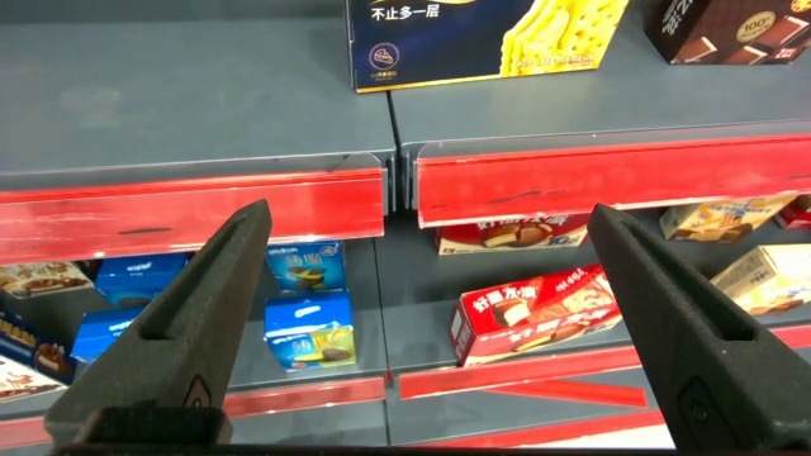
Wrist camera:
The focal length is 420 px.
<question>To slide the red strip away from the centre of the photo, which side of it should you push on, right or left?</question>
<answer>left</answer>
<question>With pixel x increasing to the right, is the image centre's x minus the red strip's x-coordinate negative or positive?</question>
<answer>negative</answer>
